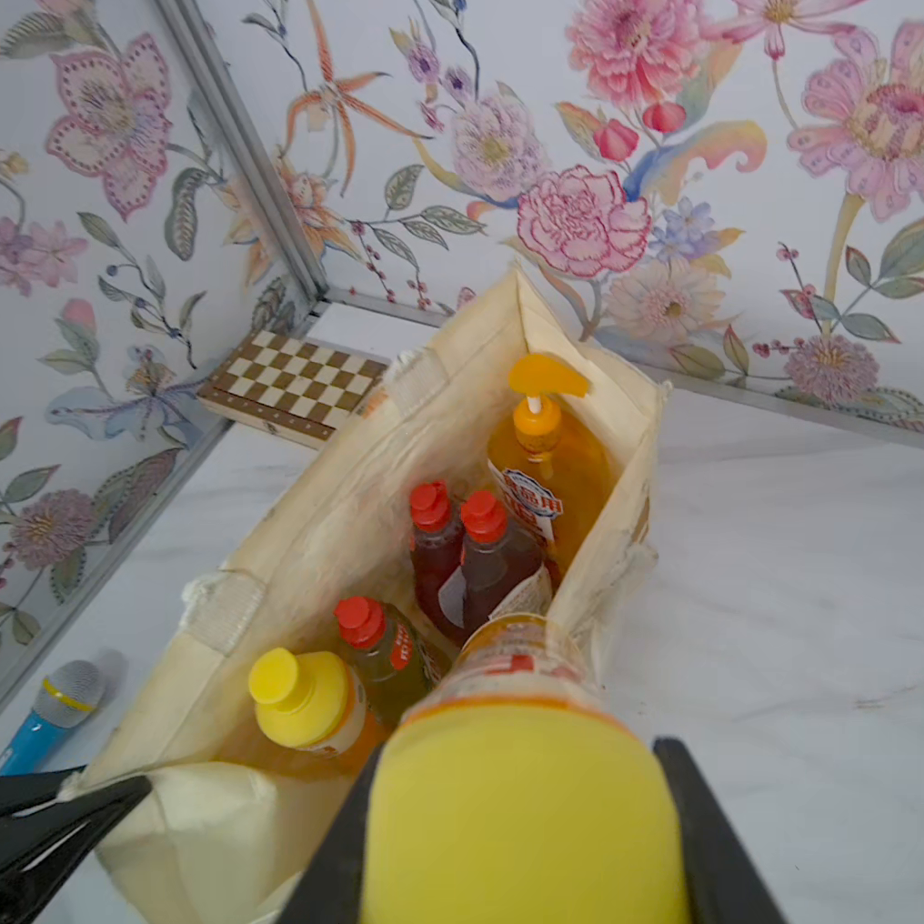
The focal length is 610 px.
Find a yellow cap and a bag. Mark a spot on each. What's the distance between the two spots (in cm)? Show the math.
Yellow cap: at (297, 686), depth ≈ 33.9 cm
Bag: at (327, 545), depth ≈ 38.5 cm
Offset in the image plane ≈ 6.5 cm
Depth offset = 38.5 - 33.9 = 4.6 cm
Total distance = sqrt(offset in the image plane^2 + depth offset^2) = sqrt(6.5^2 + 4.6^2) = 8.0 cm
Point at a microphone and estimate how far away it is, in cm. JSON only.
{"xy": [66, 697], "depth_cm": 56.5}
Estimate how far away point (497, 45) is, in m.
0.558
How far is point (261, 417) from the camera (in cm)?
74.7
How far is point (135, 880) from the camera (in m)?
0.287
